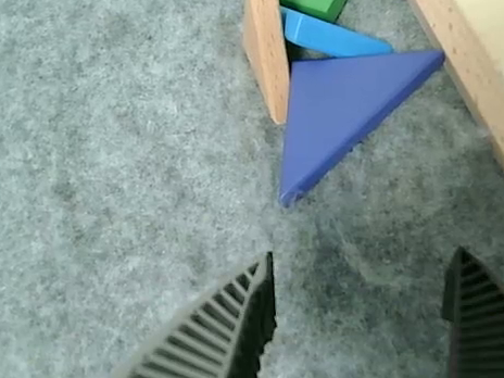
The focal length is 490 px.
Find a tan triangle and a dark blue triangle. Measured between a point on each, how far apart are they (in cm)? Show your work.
Tan triangle: at (263, 35), depth ≈ 14.3 cm
Dark blue triangle: at (342, 96), depth ≈ 14.0 cm
Offset across the image ≈ 2.9 cm
Depth offset = 14.3 − 14.0 = 0.3 cm
Total distance = √(offset across the image² + depth offset²) = √(2.9² + 0.3²) = 2.9 cm
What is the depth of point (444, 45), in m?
0.138
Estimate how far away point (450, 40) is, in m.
0.138
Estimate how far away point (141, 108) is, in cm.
16.2
